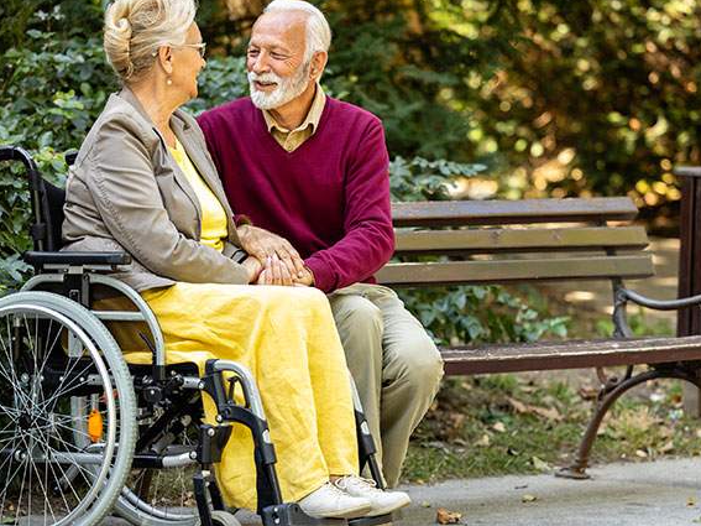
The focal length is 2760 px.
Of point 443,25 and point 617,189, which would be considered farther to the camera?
point 617,189

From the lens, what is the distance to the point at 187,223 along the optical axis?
7649mm

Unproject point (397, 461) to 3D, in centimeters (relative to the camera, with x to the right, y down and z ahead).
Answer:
(14, 57, 801)

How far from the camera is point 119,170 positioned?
7.36 meters

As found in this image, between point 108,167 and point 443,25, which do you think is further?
point 443,25

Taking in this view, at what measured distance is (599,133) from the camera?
21.3 meters

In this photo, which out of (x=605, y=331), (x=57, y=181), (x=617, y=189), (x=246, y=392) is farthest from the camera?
(x=617, y=189)

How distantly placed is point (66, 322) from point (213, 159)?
1466mm

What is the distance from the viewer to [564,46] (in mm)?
20948

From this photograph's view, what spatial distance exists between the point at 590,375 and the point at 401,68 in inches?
71.6

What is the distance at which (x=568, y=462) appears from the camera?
1056cm

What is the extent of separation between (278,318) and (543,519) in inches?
75.1

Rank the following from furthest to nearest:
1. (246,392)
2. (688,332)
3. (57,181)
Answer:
(688,332) > (57,181) > (246,392)

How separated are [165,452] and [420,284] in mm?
2184

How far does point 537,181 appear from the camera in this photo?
22.1m

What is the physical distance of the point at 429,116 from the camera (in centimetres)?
1341

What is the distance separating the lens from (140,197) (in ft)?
24.1

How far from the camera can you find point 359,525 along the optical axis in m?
7.16

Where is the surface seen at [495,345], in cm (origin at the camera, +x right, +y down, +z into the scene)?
(49, 28, 941)

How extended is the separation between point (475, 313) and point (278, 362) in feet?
17.4

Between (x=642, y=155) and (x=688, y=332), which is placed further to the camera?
(x=642, y=155)

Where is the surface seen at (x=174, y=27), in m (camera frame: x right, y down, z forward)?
(-0.49, -0.66, 7.70)

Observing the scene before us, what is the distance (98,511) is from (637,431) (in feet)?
14.6
